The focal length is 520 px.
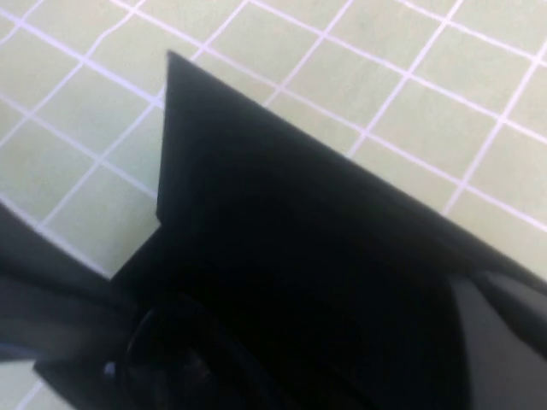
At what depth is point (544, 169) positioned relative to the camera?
0.752ft

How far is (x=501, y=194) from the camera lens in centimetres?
22.6

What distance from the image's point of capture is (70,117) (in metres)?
0.268

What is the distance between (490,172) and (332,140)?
0.071 metres

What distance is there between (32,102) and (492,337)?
0.262 metres

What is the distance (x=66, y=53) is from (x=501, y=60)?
22.9 centimetres

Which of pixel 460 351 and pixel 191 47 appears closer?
pixel 460 351

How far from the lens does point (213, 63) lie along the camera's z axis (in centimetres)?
27.3

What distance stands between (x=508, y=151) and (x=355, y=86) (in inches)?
3.03

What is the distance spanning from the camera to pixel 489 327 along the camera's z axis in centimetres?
8.9

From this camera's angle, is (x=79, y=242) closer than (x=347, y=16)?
Yes

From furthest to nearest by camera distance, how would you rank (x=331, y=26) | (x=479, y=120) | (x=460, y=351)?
(x=331, y=26)
(x=479, y=120)
(x=460, y=351)

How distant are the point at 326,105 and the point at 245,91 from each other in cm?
4.2

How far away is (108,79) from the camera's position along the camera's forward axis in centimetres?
27.6

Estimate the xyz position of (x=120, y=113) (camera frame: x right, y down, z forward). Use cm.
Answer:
(-7.8, -5.3, 26.6)

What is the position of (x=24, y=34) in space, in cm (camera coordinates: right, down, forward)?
(-14.2, -10.5, 30.1)

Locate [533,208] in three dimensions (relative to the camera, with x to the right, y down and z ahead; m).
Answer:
(0.111, -0.003, 0.222)

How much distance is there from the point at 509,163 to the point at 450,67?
0.194 feet

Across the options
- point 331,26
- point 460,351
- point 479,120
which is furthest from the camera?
point 331,26

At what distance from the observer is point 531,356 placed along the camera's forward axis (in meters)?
0.080

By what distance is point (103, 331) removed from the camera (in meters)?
0.165

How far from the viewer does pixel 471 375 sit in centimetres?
7.4

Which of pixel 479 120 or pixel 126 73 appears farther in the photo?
pixel 126 73
